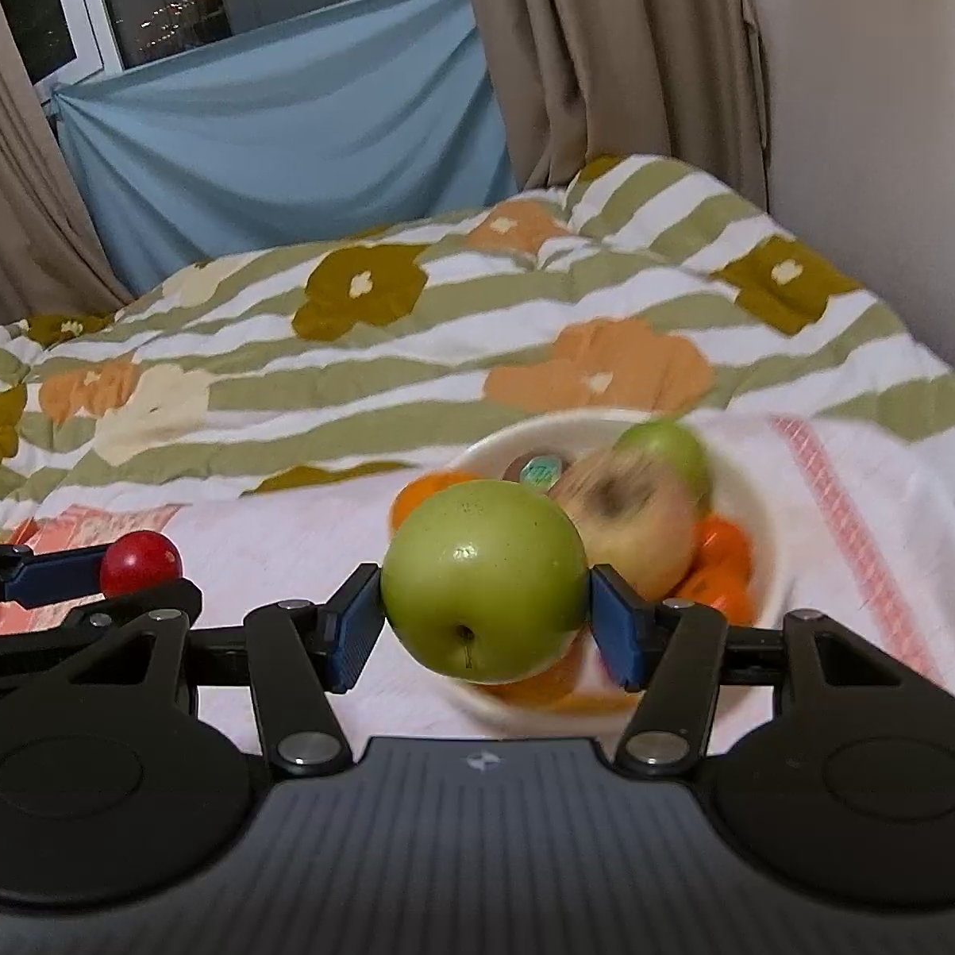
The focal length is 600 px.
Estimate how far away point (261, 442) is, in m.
0.785
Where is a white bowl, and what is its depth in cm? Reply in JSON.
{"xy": [571, 433], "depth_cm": 35.6}
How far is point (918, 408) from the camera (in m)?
0.521
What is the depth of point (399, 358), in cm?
83.9
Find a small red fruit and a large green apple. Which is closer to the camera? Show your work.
Small red fruit: at (139, 562), depth ≈ 17.5 cm
Large green apple: at (483, 583), depth ≈ 12.1 cm
Comparison: 12.1 < 17.5
Closer: large green apple
